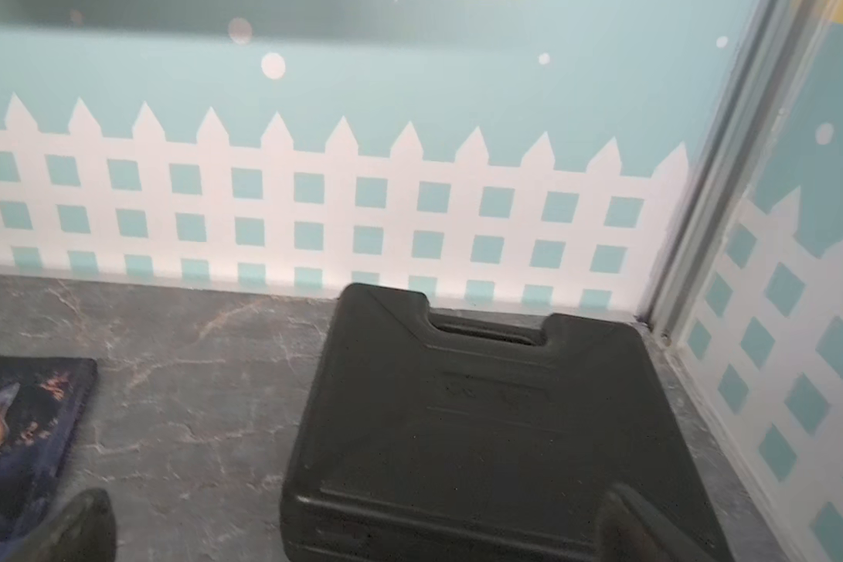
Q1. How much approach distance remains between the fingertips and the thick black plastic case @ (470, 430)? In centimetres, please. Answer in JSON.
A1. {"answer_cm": 16.6}

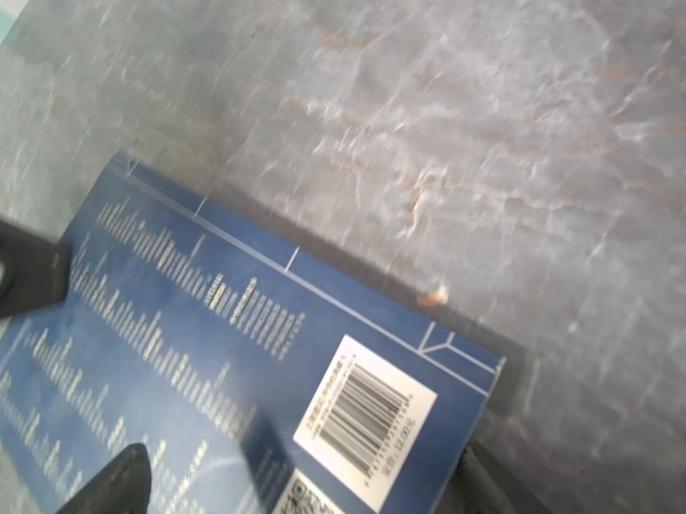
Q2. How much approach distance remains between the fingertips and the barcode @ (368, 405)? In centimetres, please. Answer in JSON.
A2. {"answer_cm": 1.2}

